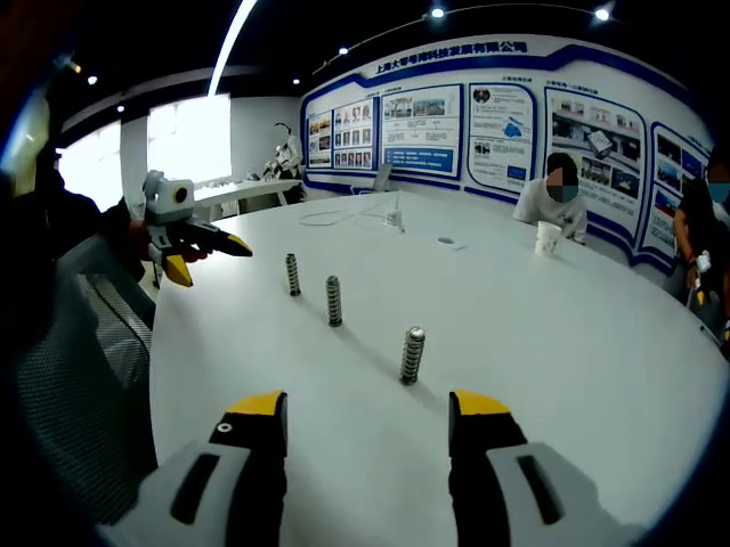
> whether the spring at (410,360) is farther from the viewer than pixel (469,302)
Nope
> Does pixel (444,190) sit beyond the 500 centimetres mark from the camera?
Nope
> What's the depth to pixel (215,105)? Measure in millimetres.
Roughly 2791 millimetres
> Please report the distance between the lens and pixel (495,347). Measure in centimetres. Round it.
Roughly 24 centimetres
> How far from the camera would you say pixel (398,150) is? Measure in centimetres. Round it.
Roughly 260 centimetres
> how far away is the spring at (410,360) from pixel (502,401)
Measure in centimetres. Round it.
Roughly 10 centimetres
